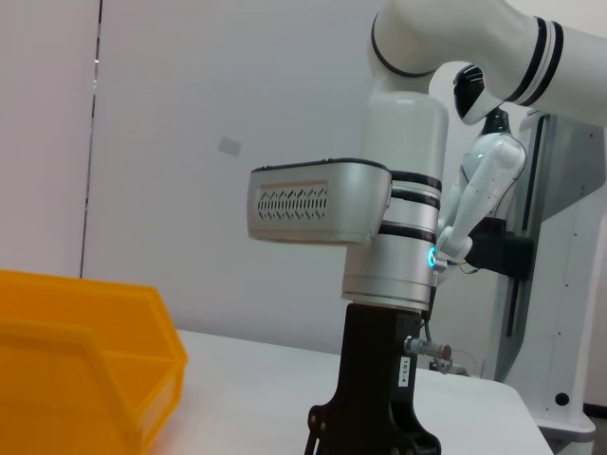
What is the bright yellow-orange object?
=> It is a plastic bin, partly in view.
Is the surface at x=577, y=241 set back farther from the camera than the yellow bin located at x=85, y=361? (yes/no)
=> yes
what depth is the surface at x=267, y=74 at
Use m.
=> 0.79 metres
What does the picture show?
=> A white robot arm with a black end reaches down over a white table beside a yellow-orange bin, with another white robot arm behind it and a pale wall in the background.
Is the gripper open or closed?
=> Can't tell from this view
